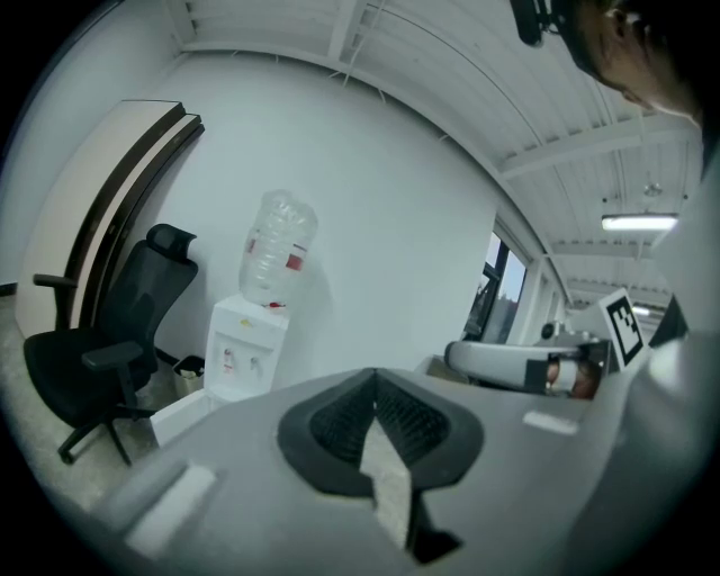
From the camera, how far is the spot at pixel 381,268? ~116.7 cm.
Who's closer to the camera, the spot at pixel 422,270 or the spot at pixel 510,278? The spot at pixel 422,270.
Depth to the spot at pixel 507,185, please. ~133.6 cm.
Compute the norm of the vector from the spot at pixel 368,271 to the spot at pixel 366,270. ~1.8 cm.
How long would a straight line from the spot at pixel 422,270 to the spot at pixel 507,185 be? ~147.5 cm.
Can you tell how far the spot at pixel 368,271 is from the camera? ~113.8 cm.
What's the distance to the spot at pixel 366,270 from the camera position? ~113.2 cm.
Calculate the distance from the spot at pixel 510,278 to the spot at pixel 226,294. ~343.8 cm.
